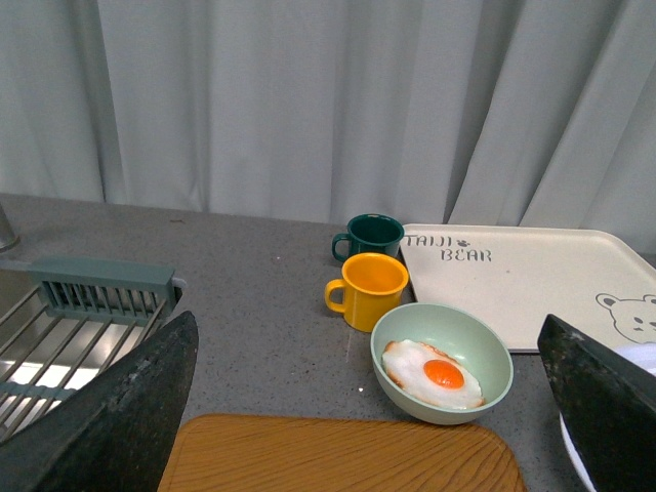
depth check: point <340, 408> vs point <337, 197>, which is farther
point <337, 197>
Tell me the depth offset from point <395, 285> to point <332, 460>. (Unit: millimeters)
-143
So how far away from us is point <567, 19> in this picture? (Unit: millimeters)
508
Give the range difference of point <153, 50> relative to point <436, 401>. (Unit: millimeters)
182
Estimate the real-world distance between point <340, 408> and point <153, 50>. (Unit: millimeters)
523
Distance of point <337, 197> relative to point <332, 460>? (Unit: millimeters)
427
